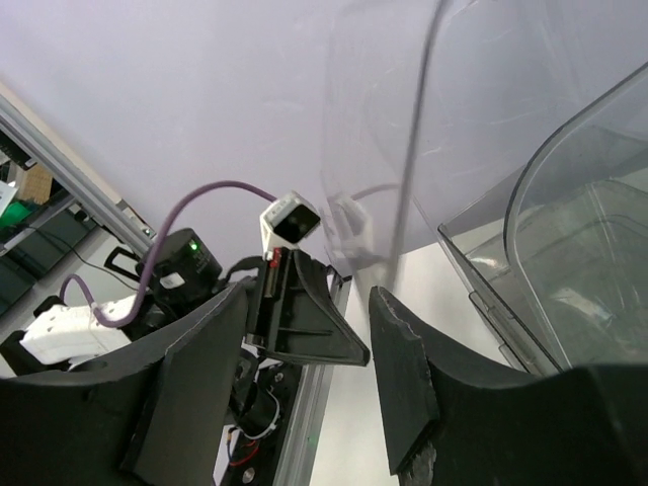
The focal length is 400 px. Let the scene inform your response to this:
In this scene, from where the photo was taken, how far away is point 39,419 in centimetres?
4.7

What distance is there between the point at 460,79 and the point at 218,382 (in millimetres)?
536

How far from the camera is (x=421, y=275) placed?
628 millimetres

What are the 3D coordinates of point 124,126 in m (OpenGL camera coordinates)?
(-0.342, 0.210, -0.671)

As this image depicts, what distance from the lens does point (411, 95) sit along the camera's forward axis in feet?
1.812

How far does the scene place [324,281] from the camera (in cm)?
39.1

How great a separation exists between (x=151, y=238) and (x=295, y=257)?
54.6 centimetres

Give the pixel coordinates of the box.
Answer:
[567,233]

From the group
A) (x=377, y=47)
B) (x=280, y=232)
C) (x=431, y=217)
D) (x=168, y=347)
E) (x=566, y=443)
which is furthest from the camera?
(x=431, y=217)

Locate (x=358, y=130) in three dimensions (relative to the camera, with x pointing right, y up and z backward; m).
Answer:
(0.052, 0.180, -0.599)

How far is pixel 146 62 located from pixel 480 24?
0.472 meters

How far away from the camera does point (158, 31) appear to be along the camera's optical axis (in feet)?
1.835

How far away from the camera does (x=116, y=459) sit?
6.2cm

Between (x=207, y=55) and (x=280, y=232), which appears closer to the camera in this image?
(x=280, y=232)

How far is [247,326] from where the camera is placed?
35.1 cm

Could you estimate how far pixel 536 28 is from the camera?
474 millimetres

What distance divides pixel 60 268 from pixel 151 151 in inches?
67.78

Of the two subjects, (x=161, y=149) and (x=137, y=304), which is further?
(x=161, y=149)
